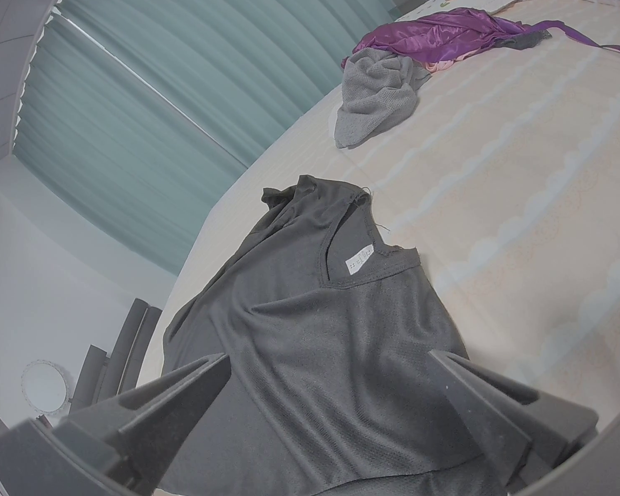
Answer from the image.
Taking depth into account, pixel (396, 211) and pixel (211, 70) are 1.67 meters apart.
From the lens, pixel (152, 121) is about 1.30 meters away.
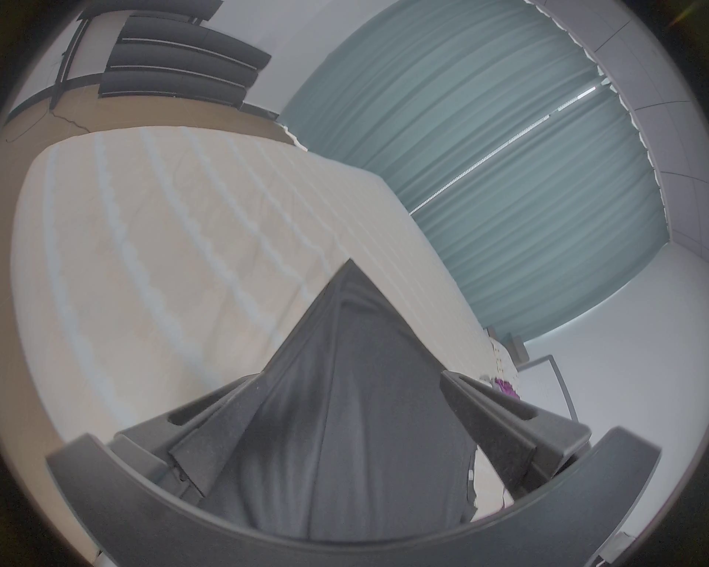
Taking depth into account, pixel (440, 436) and pixel (495, 366) are 1.10 meters apart.
From the lens, pixel (281, 272) is about 0.24 meters away.
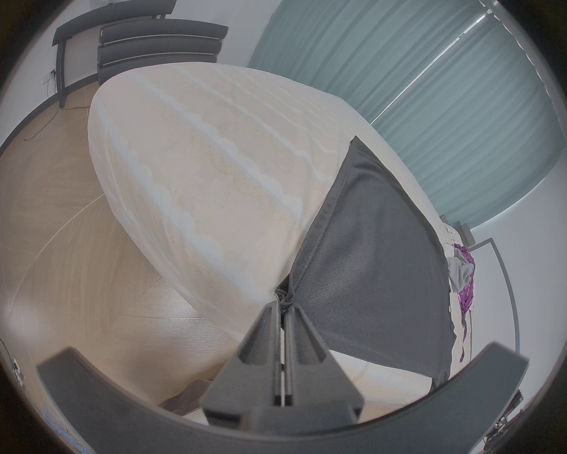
Taking depth into account, pixel (303, 272) and pixel (315, 290) are 0.02 meters apart.
From the lens, pixel (284, 86) is about 0.34 meters away.
